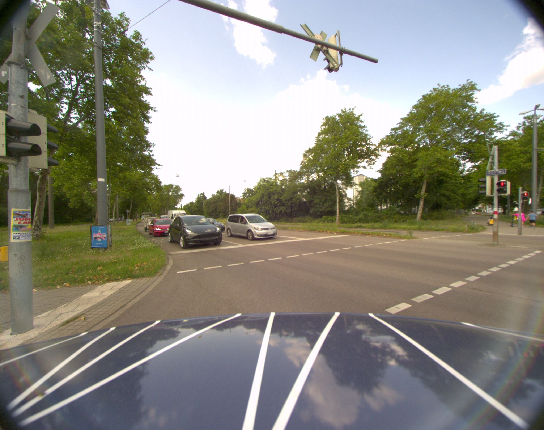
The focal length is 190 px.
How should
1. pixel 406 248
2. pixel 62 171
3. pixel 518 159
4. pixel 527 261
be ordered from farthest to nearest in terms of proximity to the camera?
1. pixel 518 159
2. pixel 62 171
3. pixel 406 248
4. pixel 527 261

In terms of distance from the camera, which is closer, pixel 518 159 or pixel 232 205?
pixel 518 159

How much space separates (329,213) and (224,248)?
24.2m

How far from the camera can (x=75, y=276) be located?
17.0ft

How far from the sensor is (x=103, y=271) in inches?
219

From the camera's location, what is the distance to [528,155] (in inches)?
848

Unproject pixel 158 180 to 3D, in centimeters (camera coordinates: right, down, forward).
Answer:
(-2325, -736, 3890)

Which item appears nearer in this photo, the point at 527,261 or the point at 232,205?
the point at 527,261

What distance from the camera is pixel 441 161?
17.5 meters

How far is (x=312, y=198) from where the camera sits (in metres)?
30.2

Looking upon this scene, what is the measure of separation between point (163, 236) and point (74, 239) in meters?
5.01

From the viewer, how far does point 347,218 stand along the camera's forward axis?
90.2 ft

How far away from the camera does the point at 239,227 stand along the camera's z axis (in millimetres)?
12283

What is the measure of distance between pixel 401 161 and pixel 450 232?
30.1ft

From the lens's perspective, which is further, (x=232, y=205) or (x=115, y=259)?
(x=232, y=205)

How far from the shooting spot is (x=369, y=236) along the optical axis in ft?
39.2

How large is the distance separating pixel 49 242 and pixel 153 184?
2651cm

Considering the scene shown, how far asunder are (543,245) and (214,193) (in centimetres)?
7590

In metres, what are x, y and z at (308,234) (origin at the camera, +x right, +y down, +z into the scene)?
(2.74, 1.32, 14.83)

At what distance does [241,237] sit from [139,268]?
817cm

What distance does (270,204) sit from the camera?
3373 cm

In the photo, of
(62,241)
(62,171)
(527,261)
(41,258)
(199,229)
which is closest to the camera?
(527,261)

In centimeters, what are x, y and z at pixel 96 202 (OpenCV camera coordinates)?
(-698, -59, 755)
